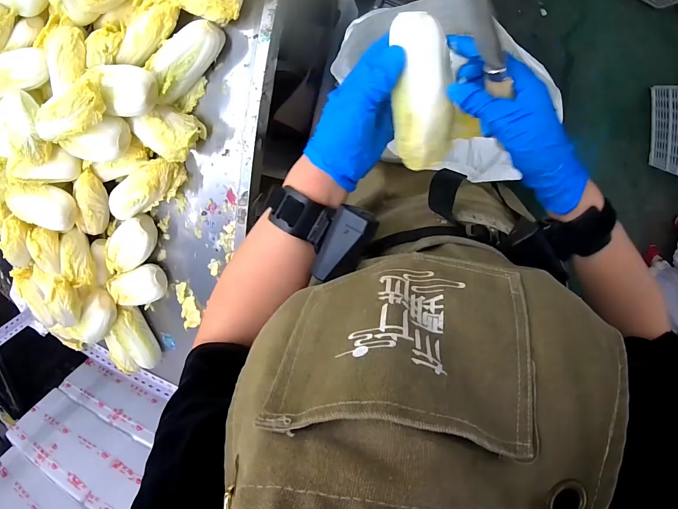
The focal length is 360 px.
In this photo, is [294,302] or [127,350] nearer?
[294,302]

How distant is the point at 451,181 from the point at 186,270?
48.9 centimetres

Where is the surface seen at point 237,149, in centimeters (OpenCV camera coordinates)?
(-15.4, -15.8, 51.2)

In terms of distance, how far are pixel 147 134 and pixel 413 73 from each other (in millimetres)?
402

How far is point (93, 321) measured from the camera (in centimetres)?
58.0

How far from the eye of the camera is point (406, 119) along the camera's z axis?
289 mm

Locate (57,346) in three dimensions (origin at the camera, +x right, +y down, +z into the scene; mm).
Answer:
(-1395, 487, 1340)

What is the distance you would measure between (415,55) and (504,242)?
19.1cm

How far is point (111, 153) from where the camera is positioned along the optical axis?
0.443 metres

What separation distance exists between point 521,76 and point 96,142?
1.805ft

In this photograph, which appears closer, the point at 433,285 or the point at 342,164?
the point at 433,285

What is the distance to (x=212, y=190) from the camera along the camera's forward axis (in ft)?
1.775

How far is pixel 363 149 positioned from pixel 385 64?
7.6 centimetres

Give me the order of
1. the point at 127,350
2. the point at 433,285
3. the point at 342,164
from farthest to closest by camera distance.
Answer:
the point at 127,350 → the point at 342,164 → the point at 433,285

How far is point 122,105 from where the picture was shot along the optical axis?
40.0cm

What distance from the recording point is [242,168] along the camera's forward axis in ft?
1.621

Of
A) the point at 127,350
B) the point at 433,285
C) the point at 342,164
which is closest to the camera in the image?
the point at 433,285

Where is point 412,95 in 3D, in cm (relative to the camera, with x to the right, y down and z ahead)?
(6.2, -13.0, 27.2)

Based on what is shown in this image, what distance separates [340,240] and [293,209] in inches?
1.90

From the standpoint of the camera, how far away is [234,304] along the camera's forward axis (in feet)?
1.036

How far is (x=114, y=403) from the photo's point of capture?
1.046 m

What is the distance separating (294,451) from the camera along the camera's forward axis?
13.5 centimetres
